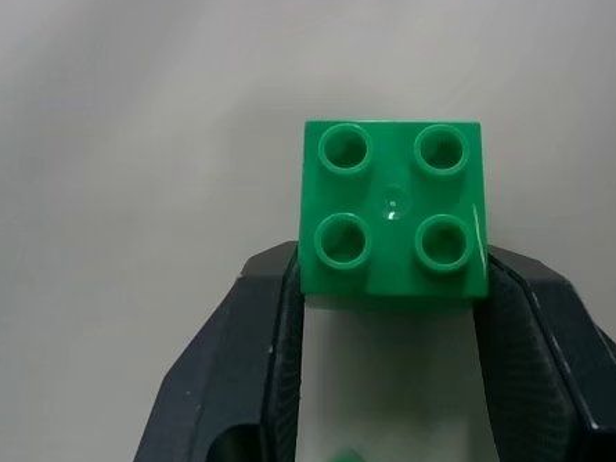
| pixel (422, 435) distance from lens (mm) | 92 |
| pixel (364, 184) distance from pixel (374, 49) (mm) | 44 |
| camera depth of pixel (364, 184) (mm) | 90 |
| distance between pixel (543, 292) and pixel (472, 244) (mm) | 13 |
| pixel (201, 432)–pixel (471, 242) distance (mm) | 47 |
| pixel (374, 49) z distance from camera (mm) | 119 |
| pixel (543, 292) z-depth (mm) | 74 |
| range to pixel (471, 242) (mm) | 82 |
